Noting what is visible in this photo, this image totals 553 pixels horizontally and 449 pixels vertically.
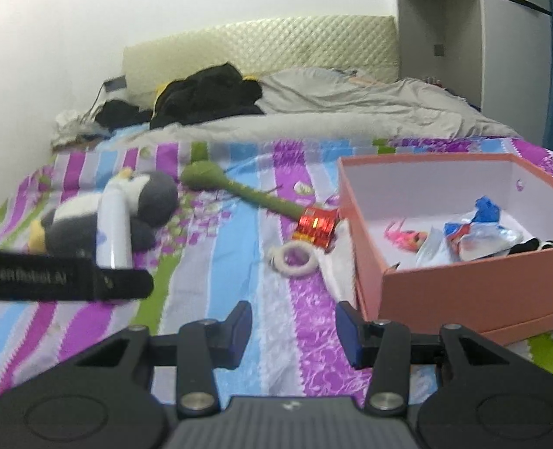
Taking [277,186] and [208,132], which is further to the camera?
[208,132]

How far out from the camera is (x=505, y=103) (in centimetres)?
165.2

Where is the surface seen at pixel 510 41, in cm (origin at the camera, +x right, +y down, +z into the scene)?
(149.1, -121.1, 143.1)

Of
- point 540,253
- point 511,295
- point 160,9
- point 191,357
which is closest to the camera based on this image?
point 191,357

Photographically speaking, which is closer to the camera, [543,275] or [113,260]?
[543,275]

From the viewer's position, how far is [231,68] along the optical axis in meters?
1.271

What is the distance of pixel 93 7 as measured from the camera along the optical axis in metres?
1.629

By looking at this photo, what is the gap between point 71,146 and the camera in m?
1.637

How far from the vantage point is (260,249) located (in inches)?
19.78

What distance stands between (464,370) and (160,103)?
1.428 m

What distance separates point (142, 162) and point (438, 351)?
86.6cm

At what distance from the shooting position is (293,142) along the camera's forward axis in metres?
0.805

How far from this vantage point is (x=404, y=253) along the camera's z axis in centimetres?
44.7

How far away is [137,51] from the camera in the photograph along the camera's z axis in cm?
180.2

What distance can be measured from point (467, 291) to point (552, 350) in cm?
17.3

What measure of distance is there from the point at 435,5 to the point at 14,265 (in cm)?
257.1

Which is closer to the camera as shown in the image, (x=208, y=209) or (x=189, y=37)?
(x=208, y=209)

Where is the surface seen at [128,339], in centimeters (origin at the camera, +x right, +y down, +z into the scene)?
(-4.5, 3.4, 8.6)

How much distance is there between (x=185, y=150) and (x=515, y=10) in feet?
7.253

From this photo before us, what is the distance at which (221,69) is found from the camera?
1217 millimetres

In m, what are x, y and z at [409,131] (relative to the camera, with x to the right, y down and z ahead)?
(0.369, -0.265, 0.828)

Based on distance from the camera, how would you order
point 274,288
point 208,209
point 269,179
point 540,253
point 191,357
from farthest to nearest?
point 269,179 > point 208,209 > point 274,288 > point 540,253 > point 191,357

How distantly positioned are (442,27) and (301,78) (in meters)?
1.504
